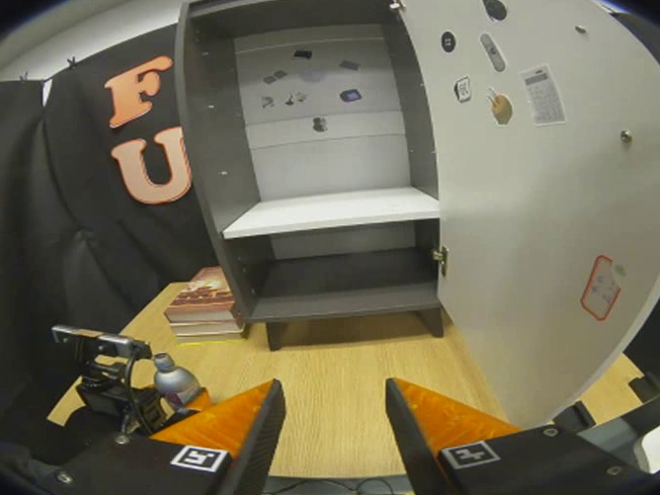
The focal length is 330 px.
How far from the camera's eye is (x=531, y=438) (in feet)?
0.206

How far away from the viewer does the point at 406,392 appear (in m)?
0.120

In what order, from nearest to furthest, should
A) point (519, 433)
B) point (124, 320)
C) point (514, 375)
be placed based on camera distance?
1. point (519, 433)
2. point (514, 375)
3. point (124, 320)

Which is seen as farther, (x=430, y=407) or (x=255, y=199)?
(x=255, y=199)

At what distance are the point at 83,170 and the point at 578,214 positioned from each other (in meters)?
1.344

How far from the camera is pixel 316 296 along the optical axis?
71.2 cm

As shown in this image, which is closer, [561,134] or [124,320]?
[561,134]

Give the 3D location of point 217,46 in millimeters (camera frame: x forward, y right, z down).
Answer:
(531, -248, -514)

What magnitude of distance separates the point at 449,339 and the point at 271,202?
0.596m

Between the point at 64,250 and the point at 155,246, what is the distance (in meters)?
0.387

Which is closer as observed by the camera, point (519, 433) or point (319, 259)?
point (519, 433)

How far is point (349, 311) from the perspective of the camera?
0.639m

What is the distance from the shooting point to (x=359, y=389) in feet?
1.718

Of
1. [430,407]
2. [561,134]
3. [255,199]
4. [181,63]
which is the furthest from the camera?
[255,199]

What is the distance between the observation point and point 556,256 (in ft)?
0.687

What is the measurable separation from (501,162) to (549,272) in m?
0.132

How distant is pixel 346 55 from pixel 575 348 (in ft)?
2.837

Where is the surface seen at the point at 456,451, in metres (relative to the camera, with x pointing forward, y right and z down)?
(0.065, 0.036, 0.064)

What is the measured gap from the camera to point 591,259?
0.163 metres

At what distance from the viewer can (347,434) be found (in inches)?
16.68

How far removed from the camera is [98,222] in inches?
37.73

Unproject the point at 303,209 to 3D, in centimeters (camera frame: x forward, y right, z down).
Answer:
(65.9, -5.5, -9.1)

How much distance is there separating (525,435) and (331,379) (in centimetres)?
54.6
